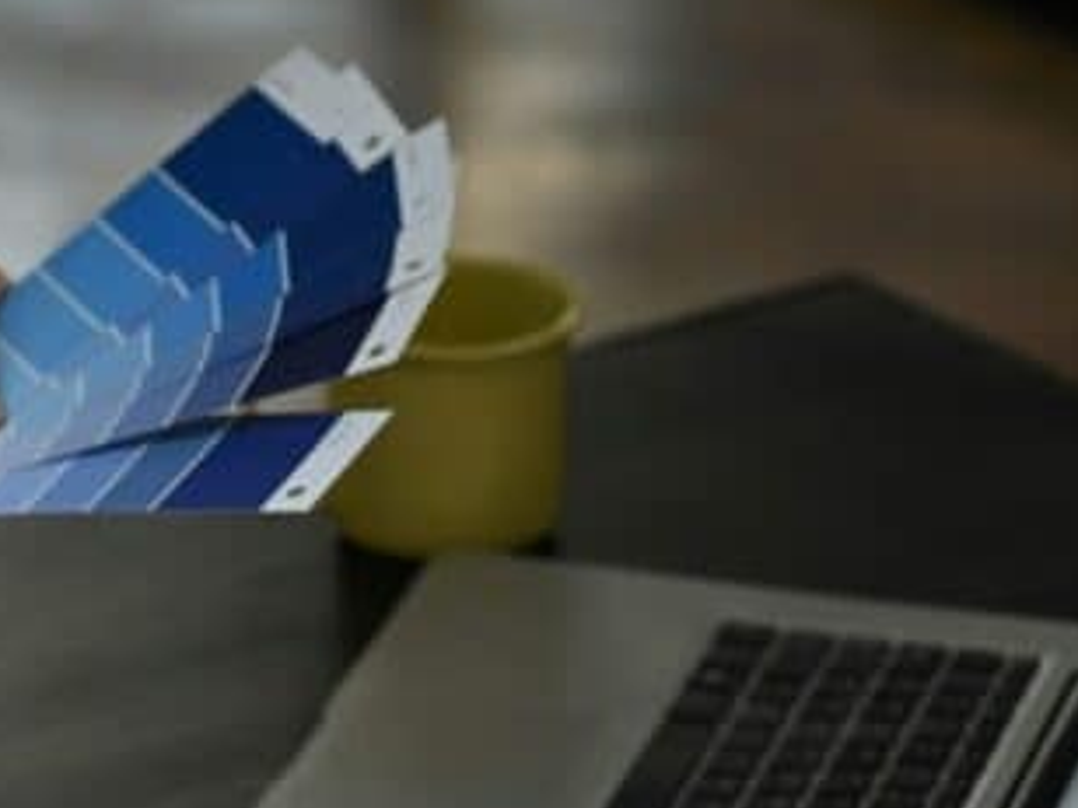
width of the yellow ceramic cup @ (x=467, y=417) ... 0.08 meters.
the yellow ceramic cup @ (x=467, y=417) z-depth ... 2.57 meters.
